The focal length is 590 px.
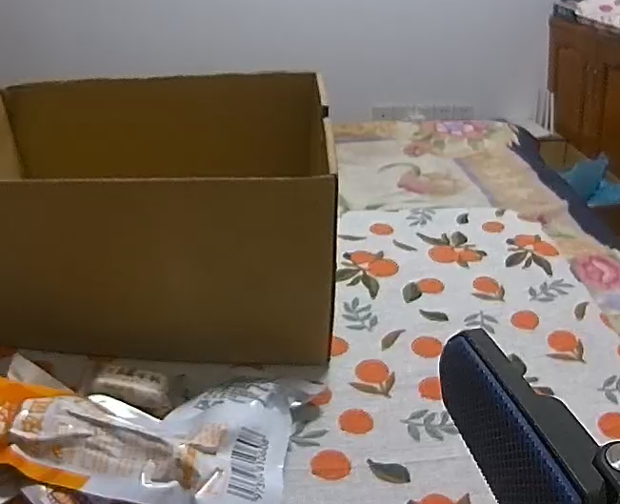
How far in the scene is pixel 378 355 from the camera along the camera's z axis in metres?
0.355

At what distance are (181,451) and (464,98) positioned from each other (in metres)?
2.202

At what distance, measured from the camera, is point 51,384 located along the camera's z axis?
300mm

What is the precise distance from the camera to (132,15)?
198.2 centimetres

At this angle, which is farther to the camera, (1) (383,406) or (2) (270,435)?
(1) (383,406)

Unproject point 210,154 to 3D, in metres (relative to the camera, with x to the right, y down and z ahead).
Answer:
(-0.088, -0.086, 0.511)

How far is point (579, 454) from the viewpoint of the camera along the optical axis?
3.00 inches

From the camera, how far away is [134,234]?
0.972 feet

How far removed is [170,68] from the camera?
2095 mm

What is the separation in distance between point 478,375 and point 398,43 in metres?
2.178

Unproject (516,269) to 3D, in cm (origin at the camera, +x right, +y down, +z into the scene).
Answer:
(15.9, 1.7, 43.3)

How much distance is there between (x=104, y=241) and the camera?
0.298m

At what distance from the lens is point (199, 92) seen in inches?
19.11

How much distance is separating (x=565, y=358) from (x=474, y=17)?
202.2cm

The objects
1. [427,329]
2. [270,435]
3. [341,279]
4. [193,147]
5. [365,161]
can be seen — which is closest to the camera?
[270,435]

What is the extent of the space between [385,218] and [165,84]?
22.5cm

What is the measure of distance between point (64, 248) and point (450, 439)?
0.231m

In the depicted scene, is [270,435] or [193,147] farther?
[193,147]

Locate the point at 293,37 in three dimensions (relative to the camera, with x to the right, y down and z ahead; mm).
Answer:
(-46, -786, 2071)

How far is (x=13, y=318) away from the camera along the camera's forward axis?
0.329m

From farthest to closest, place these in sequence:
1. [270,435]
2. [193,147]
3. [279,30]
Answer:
[279,30] → [193,147] → [270,435]

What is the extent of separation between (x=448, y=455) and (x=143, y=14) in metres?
2.077
